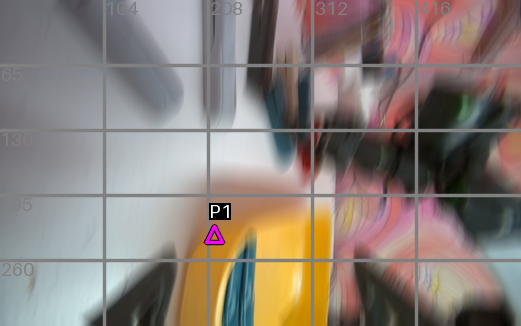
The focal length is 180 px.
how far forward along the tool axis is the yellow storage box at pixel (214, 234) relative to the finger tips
3.1 inches
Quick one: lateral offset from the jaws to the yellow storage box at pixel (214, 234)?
left: 2.0 inches
